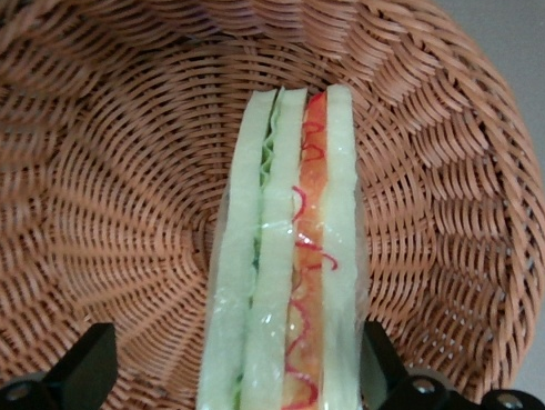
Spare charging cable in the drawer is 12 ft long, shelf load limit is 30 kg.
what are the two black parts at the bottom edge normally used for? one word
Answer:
Gripping
how far away is the spot at (81, 188) from the camera in this shot
Roughly is fine.
Answer:
24 cm
What's the depth to the sandwich seen at (290, 287)? Roughly is fine.
Answer:
15 cm
Estimate the distance between the camera and the spot at (420, 79). Roughly is fine.
Answer:
19 cm
How far away from the viewer does the spot at (345, 165) sit? Roughly is fine.
Answer:
17 cm
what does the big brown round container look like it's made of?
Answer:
woven wicker
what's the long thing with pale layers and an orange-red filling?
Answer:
It's a wrapped sandwich.
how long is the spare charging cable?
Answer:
12 ft
